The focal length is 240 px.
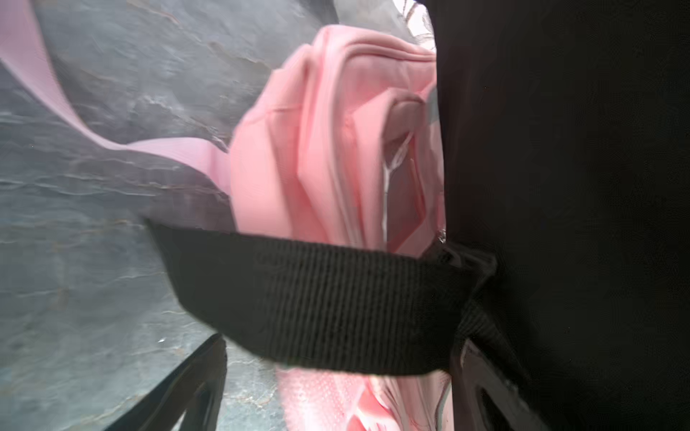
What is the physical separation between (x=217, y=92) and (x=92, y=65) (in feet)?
0.171

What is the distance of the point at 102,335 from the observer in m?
0.105

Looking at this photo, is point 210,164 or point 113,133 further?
point 210,164

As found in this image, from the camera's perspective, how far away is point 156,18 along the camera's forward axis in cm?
12.7

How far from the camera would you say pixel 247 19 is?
0.164 metres

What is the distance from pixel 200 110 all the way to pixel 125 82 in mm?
32

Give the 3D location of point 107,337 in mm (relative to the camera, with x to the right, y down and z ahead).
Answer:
(-107, 52, 106)

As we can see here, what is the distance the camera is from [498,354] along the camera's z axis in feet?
0.258

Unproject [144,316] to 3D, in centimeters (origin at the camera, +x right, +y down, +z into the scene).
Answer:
(-9.9, 4.7, 11.5)

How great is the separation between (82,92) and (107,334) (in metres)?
0.101

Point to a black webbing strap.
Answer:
(317,298)

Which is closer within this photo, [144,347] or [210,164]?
[144,347]

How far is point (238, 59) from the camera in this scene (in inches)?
6.20

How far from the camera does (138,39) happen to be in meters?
0.121

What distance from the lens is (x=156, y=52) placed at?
0.413 ft

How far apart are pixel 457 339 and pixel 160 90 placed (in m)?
0.179

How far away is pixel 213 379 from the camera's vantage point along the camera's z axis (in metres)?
0.084
